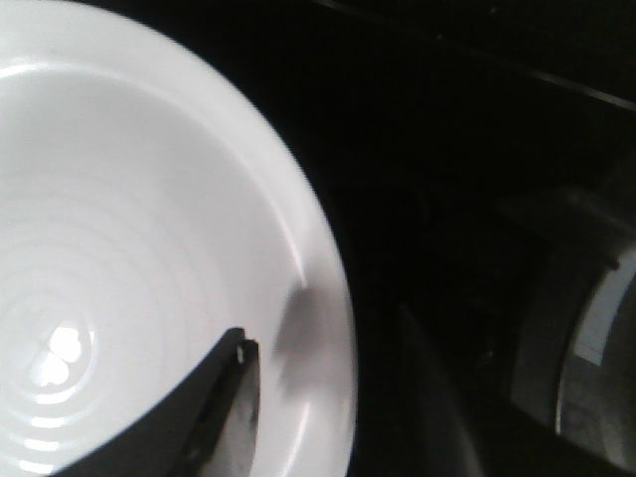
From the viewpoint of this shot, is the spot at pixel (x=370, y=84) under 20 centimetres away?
yes

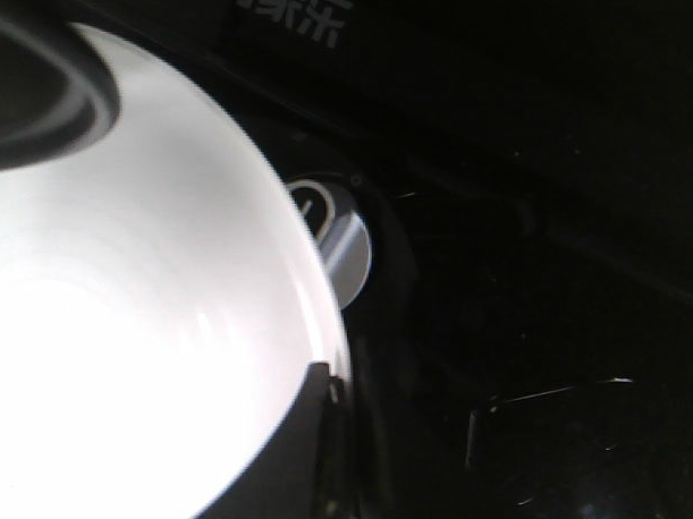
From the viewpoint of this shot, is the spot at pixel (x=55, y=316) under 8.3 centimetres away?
no

